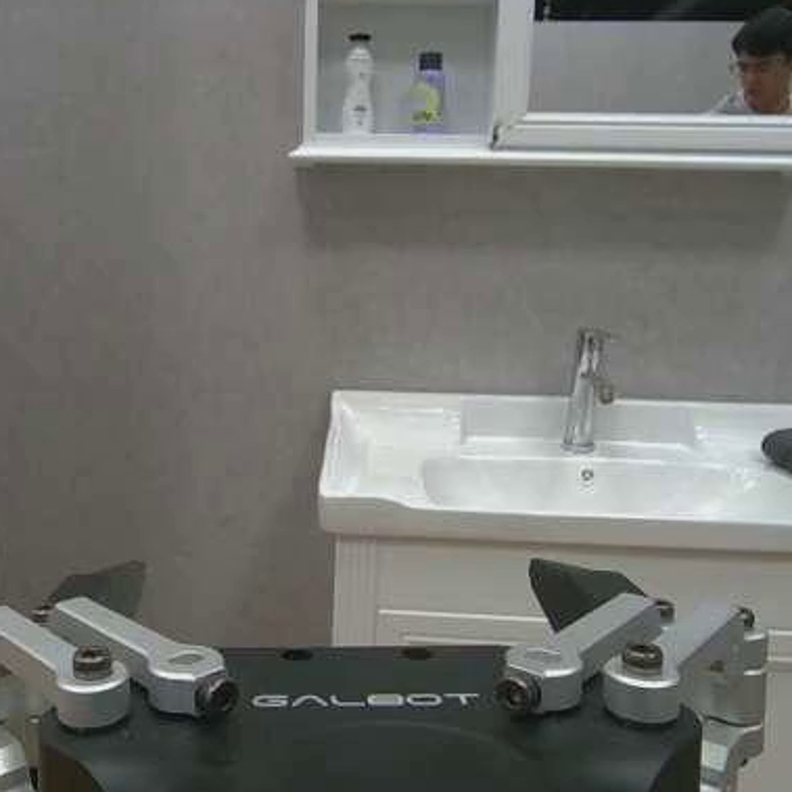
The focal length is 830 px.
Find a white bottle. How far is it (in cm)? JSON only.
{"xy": [360, 120], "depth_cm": 124.2}
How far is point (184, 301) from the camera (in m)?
1.395
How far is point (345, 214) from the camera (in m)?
1.346
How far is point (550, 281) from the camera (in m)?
1.343
